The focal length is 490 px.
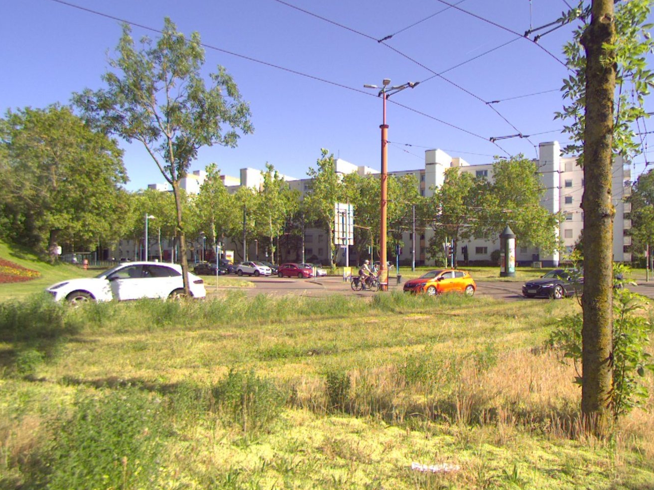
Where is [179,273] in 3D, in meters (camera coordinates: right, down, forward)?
(-4.73, 0.89, 16.21)

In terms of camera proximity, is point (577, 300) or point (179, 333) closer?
point (577, 300)

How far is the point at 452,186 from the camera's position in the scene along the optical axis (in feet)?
216

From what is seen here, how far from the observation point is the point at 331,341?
774 centimetres

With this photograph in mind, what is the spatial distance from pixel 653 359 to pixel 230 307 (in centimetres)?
834

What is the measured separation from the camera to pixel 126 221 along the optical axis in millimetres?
40887

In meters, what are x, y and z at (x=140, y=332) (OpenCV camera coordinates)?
(-3.23, 1.46, 8.76)

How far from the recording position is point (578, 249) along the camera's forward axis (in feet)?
12.0

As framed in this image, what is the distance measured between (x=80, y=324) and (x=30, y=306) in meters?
0.99

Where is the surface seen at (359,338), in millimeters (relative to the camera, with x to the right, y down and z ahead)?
(546, 1505, 8238)

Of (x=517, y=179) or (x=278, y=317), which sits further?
(x=517, y=179)

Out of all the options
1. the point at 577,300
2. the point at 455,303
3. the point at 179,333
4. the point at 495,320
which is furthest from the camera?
the point at 455,303

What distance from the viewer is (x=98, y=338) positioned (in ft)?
26.9

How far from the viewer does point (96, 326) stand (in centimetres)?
939

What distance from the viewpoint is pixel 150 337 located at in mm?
8217

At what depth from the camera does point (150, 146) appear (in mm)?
14358

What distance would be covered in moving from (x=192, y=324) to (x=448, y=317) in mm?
5882

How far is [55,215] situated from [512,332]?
3317cm

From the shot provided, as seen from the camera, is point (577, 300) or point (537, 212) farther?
point (537, 212)

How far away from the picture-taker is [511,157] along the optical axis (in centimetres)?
6642

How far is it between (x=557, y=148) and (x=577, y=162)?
1.04 ft

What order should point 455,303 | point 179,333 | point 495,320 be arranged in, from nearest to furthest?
point 179,333
point 495,320
point 455,303

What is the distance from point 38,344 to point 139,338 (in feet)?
4.54
